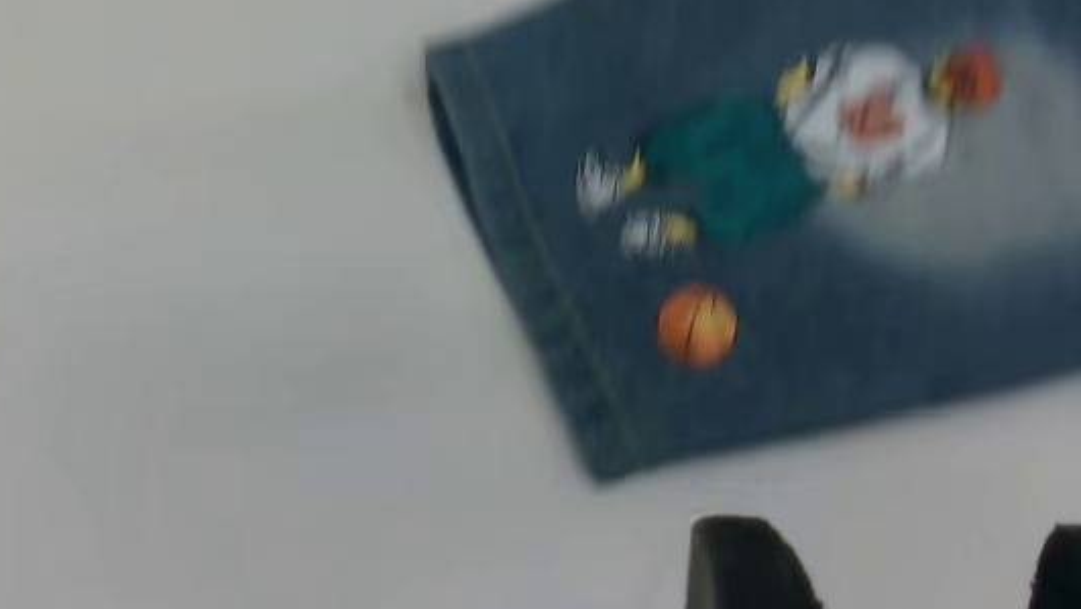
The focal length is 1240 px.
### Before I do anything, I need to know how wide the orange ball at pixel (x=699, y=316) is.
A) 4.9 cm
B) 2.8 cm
B

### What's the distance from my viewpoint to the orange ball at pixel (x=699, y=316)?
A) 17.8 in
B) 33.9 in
A

